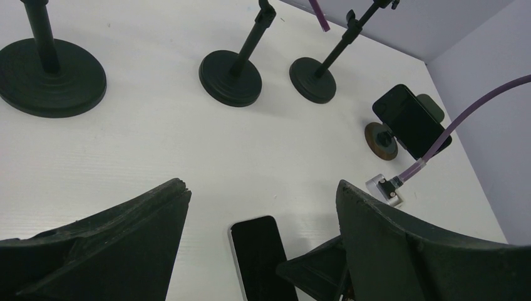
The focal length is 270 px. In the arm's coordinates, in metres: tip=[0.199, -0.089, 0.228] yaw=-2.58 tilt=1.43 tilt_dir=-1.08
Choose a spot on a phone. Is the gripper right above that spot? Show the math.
Phone: at (257, 246)
Going straight down, the gripper lands at: (182, 249)
Offset right in the image ≈ 0.094 m
Offset up in the image ≈ 0.013 m
Image right, in the arm's axes = (cos(yaw), sin(yaw)) = (cos(-2.58), sin(-2.58)) = (-0.846, -0.533)
Image up, in the arm's axes = (-sin(yaw), cos(yaw)) = (0.533, -0.846)
Move = offset right * image right + offset up * image up = 0.094 * (-0.846, -0.533) + 0.013 * (0.533, -0.846) = (-0.073, -0.061) m
Goal = tip + move = (0.199, -0.089) + (-0.073, -0.061) = (0.126, -0.150) m
Distance to move = sqrt((-0.073)^2 + (-0.061)^2) = 0.095 m
Lined up (within 0.02 m)? 0.095 >= 0.02, so no
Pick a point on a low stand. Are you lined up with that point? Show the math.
Low stand: at (229, 74)
Going straight down, the gripper lands at: (182, 249)
Offset right in the image ≈ 0.025 m
Offset up in the image ≈ 0.282 m
Image right, in the arm's axes = (cos(yaw), sin(yaw)) = (cos(-2.58), sin(-2.58)) = (-0.846, -0.533)
Image up, in the arm's axes = (-sin(yaw), cos(yaw)) = (0.533, -0.846)
Move = offset right * image right + offset up * image up = 0.025 * (-0.846, -0.533) + 0.282 * (0.533, -0.846) = (0.129, -0.252) m
Goal = tip + move = (0.199, -0.089) + (0.129, -0.252) = (0.328, -0.341) m
Distance to move = sqrt(0.129^2 + (-0.252)^2) = 0.283 m
Lined up (within 0.02 m)? 0.283 >= 0.02, so no
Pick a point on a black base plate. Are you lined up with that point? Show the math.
Black base plate: at (235, 91)
Going straight down, the gripper lands at: (182, 249)
Offset right in the image ≈ 0.039 m
Offset up in the image ≈ 0.253 m
Image right, in the arm's axes = (cos(yaw), sin(yaw)) = (cos(-2.58), sin(-2.58)) = (-0.846, -0.533)
Image up, in the arm's axes = (-sin(yaw), cos(yaw)) = (0.533, -0.846)
Move = offset right * image right + offset up * image up = 0.039 * (-0.846, -0.533) + 0.253 * (0.533, -0.846) = (0.102, -0.235) m
Goal = tip + move = (0.199, -0.089) + (0.102, -0.235) = (0.301, -0.324) m
Distance to move = sqrt(0.102^2 + (-0.235)^2) = 0.256 m
Lined up (within 0.02 m)? 0.256 >= 0.02, so no
